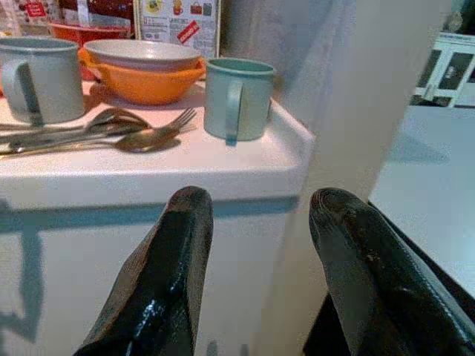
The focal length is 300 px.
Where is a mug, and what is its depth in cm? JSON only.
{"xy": [240, 84], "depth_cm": 31.3}
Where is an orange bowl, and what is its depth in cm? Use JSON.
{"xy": [141, 87], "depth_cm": 38.4}
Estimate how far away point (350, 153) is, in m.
0.316
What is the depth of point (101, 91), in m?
0.456
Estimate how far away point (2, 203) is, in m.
0.253
